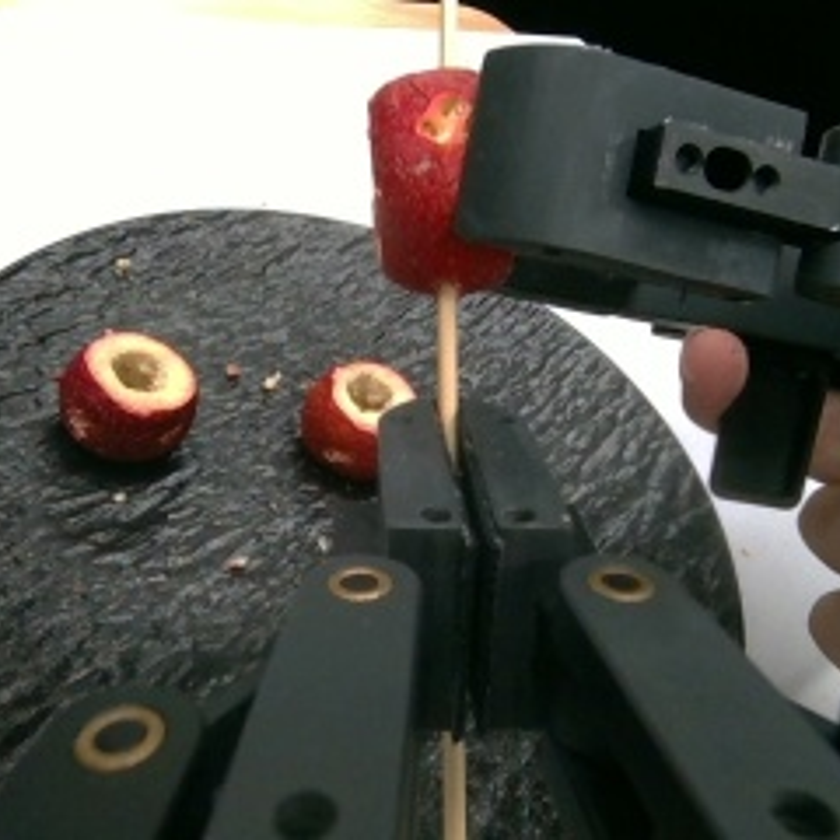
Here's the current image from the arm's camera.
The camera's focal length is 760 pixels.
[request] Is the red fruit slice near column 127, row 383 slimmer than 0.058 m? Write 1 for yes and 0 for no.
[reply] 1
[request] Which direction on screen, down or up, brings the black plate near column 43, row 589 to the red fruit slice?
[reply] up
